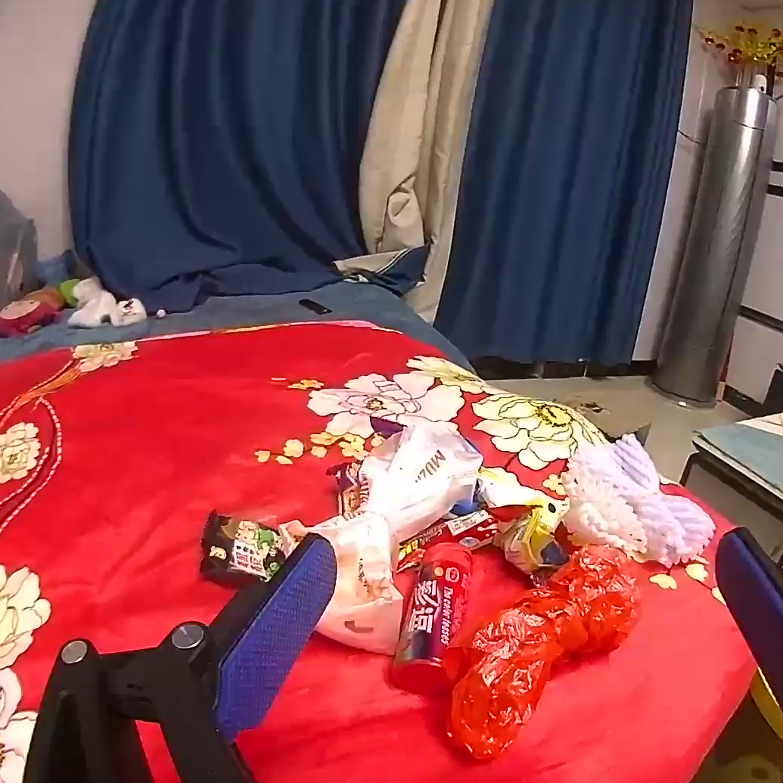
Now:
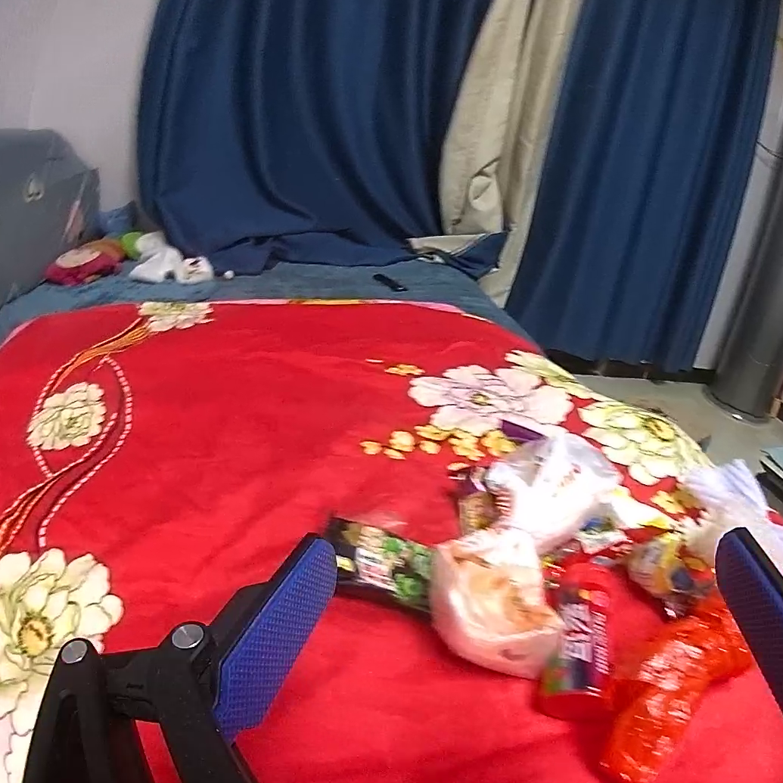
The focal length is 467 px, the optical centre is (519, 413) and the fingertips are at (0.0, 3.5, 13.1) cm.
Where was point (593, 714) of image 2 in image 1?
[442, 686]
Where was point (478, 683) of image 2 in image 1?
[338, 658]
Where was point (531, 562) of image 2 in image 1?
[381, 542]
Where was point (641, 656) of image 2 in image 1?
[479, 625]
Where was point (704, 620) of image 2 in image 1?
[552, 589]
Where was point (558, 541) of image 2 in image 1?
[423, 524]
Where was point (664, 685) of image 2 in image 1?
[499, 653]
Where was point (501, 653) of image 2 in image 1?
[346, 625]
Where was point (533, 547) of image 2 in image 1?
[386, 529]
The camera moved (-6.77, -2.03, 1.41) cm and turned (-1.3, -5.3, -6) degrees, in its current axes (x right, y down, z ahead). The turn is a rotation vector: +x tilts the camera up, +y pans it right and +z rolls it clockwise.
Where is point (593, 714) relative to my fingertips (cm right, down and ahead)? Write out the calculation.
In image 1: (442, 686)
Lens distortion: too large to triangulate
Depth ≈ 19.0 cm
Right of the camera ≈ 3.6 cm
Down from the camera ≈ 14.6 cm
Offset = (right, down, depth) - fingertips = (3.6, 14.6, 19.0) - (0.0, 3.5, 13.1) = (3.6, 11.1, 5.9) cm
Would the fingertips close on that exact spot? no
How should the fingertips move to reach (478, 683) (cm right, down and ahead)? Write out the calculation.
In image 1: (338, 658)
Lens distortion: too large to triangulate
Depth ≈ 20.5 cm
Right of the camera ≈ -2.1 cm
Down from the camera ≈ 13.5 cm
Offset = (right, down, depth) - fingertips = (-2.1, 13.5, 20.5) - (0.0, 3.5, 13.1) = (-2.1, 10.0, 7.4) cm
Would the fingertips close on that exact spot? no
